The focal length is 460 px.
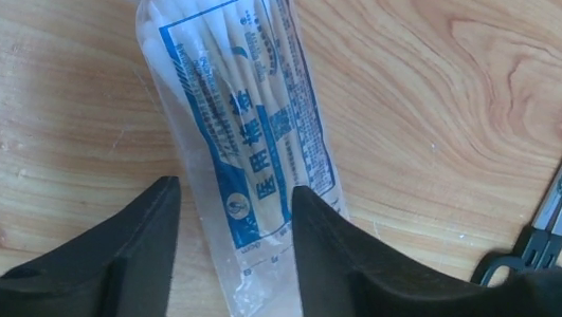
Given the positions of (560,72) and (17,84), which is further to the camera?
(560,72)

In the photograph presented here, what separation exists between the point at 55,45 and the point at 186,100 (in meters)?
0.041

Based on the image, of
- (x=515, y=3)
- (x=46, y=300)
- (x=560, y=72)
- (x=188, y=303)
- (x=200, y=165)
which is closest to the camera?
(x=46, y=300)

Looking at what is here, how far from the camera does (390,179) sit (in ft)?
0.616

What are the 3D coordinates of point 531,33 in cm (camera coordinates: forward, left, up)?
(19.7, -10.4, 5.2)

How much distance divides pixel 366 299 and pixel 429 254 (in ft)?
0.493

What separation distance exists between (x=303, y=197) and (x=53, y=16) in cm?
8.8

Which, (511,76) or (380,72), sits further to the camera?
(511,76)

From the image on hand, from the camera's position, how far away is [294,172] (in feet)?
0.496

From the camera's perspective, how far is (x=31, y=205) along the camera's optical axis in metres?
0.133

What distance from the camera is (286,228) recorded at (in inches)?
6.18

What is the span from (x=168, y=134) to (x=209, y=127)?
0.055 feet

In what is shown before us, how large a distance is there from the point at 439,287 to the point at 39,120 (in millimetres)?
113

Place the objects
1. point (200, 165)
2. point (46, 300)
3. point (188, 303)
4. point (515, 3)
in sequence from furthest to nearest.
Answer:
point (515, 3) → point (188, 303) → point (200, 165) → point (46, 300)

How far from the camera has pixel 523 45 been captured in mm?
197

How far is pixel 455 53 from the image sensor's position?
184 mm

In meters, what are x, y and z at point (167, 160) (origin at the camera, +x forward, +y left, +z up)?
(0.147, 0.037, 0.000)

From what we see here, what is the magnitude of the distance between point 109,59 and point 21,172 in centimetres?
4.3

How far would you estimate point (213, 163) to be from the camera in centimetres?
14.2

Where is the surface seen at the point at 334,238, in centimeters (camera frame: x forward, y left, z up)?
(10.0, -1.1, -1.7)

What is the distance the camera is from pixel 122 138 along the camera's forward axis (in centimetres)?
13.9

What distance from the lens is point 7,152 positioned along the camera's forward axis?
0.126m
